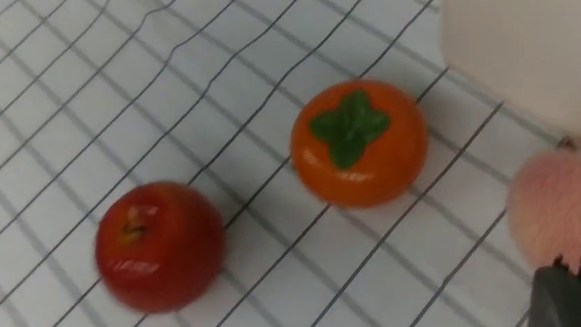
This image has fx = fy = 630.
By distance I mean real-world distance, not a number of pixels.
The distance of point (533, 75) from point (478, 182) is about 0.100m.
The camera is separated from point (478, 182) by 0.419m.
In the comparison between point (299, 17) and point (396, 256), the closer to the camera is point (396, 256).
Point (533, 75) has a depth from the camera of 0.341m.
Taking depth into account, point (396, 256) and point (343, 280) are 0.039m apart.
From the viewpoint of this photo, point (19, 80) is 0.596m away.
